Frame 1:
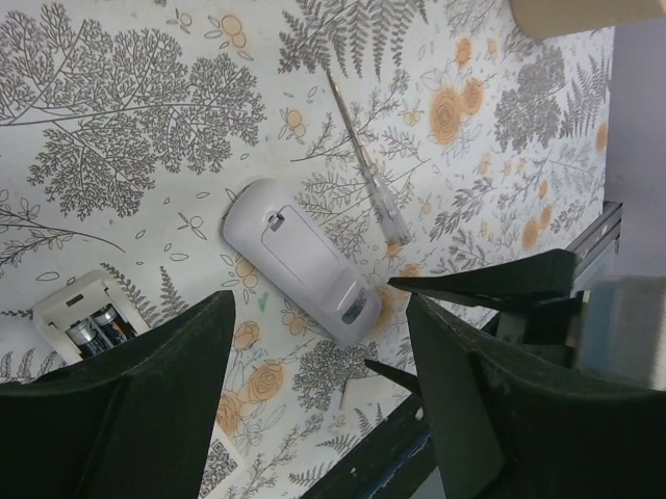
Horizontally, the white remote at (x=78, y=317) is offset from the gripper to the left.
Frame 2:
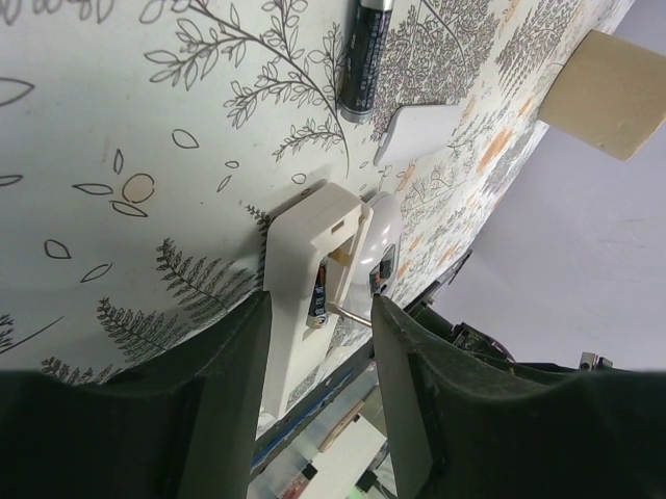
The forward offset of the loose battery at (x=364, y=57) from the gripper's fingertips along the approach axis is 1 inch.
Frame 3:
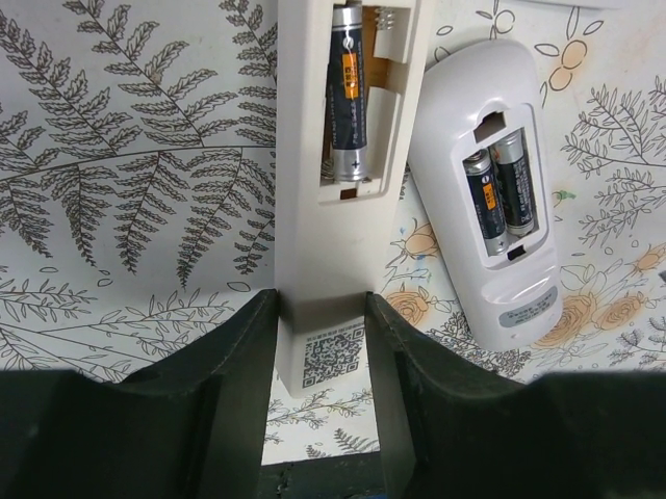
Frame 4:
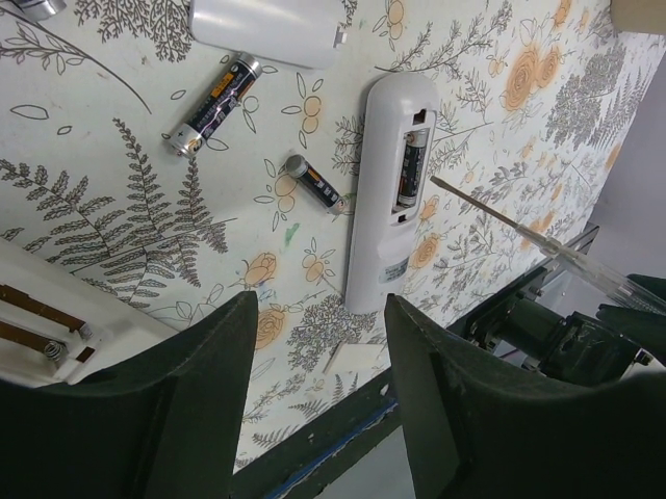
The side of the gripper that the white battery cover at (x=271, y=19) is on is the left.
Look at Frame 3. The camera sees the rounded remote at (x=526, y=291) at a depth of 7 inches.
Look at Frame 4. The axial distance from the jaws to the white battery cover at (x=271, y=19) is 3 inches.
